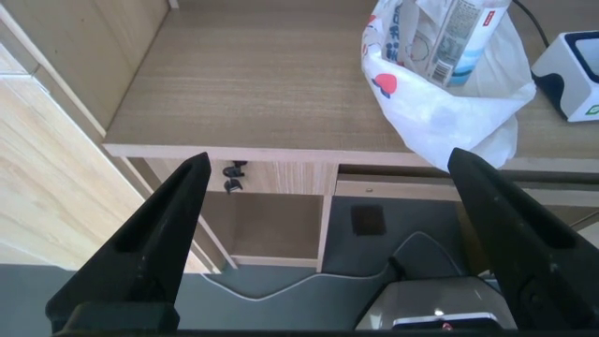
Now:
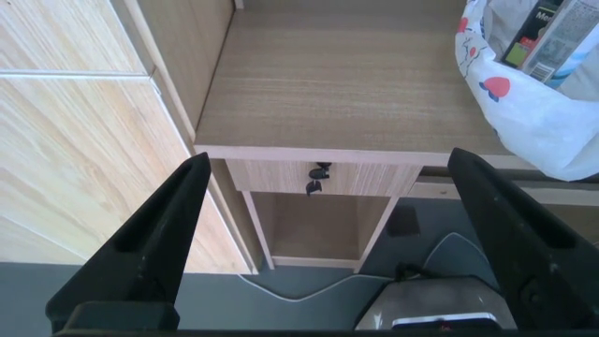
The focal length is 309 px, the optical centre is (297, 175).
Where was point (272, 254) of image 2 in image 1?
[231, 253]
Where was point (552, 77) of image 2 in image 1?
[453, 74]
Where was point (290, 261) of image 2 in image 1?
[252, 260]
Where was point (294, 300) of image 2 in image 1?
[256, 299]
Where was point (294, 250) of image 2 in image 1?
[254, 249]
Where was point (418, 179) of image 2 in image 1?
[339, 177]
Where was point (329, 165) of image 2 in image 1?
[245, 163]
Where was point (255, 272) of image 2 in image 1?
[217, 272]
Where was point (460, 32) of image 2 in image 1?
[365, 29]
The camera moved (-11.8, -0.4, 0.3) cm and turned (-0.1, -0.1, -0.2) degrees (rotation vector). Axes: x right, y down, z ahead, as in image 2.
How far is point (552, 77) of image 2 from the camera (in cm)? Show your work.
Same point in image 1: (453, 74)
Lens distortion: small
Without the rotation = (453, 74) rotated by (0.1, 0.1, 0.2) degrees = (454, 74)
Shift in x = 454 - 552 = -98 px
Pixels from centre = 454 - 297 = 157 px
Depth = (focal length * move right - pixels from centre * move ahead) / shift = (309 * (-11.8) - 157 * 0.3) / (-98) = (-3646.2 - 47.1) / (-98) = -3693.3 / (-98) = 37.7 cm
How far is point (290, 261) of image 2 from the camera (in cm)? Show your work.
Same point in image 1: (252, 260)
Lens distortion: small
Without the rotation = (252, 260) rotated by (0.1, 0.1, 0.2) degrees = (252, 259)
Shift in x = 252 - 290 = -38 px
Pixels from centre = 252 - 297 = -45 px
Depth = (focal length * move right - pixels from centre * move ahead) / shift = (309 * (-11.8) - (-45) * 0.3) / (-38) = (-3646.2 - (-13.5)) / (-38) = -3632.7 / (-38) = 95.6 cm
